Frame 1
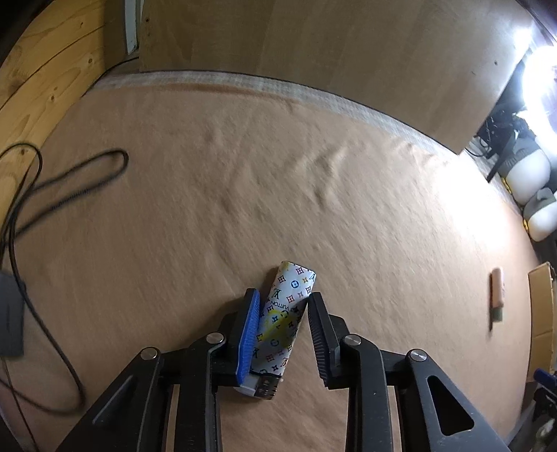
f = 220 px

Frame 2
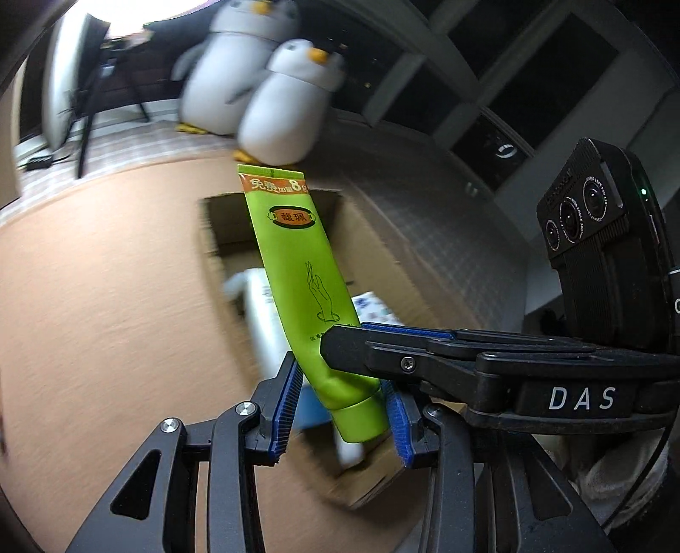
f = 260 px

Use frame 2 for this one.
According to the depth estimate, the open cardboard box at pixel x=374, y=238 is 0.29 m from the camera.
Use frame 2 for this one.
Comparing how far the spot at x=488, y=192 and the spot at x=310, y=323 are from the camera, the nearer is the spot at x=310, y=323.
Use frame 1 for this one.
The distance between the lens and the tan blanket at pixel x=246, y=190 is 0.15 m.
